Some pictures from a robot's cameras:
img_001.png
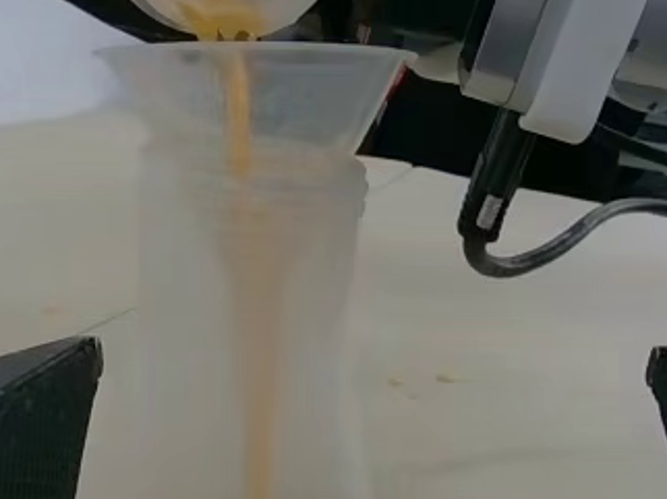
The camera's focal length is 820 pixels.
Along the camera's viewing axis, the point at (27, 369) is 8 centimeters out.
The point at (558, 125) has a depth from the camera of 19 centimeters.
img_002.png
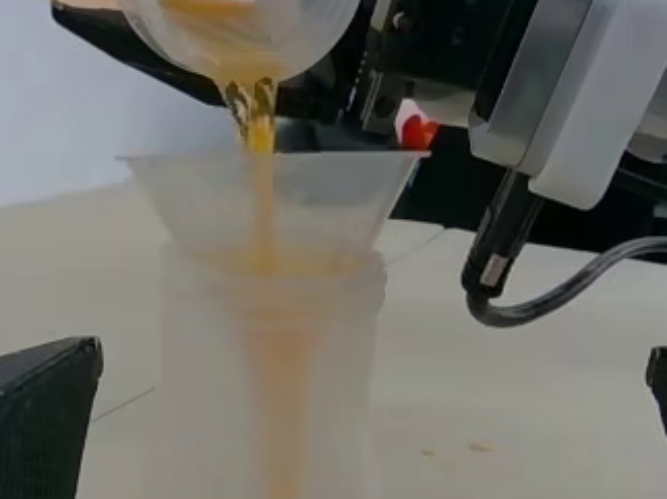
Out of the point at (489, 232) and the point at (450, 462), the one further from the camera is the point at (450, 462).
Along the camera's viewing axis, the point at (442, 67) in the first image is 20 centimeters out.
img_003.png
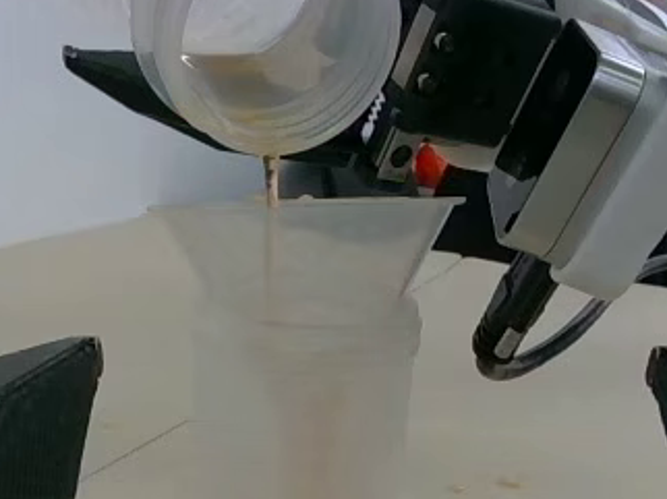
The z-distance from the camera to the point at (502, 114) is 18 centimeters.
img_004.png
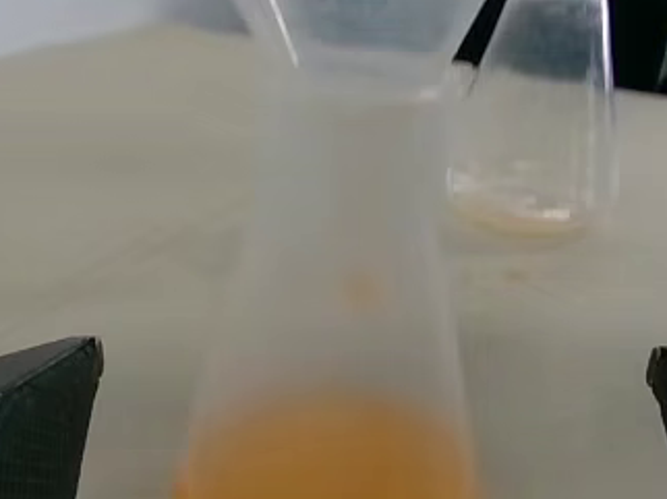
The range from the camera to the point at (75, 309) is 35 centimeters.
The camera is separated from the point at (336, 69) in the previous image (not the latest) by 17 centimeters.
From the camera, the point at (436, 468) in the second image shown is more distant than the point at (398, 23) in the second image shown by 15 centimeters.
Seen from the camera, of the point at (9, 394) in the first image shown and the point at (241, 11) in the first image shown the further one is the point at (241, 11) in the first image shown.
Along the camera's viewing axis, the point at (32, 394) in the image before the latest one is 8 centimeters out.
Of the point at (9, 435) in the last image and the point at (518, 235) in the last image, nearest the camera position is the point at (9, 435) in the last image.
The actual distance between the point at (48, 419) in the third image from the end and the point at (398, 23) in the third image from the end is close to 13 centimeters.
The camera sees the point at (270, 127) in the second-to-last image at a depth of 17 centimeters.
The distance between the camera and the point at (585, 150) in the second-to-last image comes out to 15 centimeters.
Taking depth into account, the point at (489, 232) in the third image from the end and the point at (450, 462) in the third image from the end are 17 centimeters apart.
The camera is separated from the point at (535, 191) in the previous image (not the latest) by 16 centimeters.
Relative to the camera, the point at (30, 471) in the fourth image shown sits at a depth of 8 centimeters.
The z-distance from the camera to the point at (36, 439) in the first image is 8 centimeters.
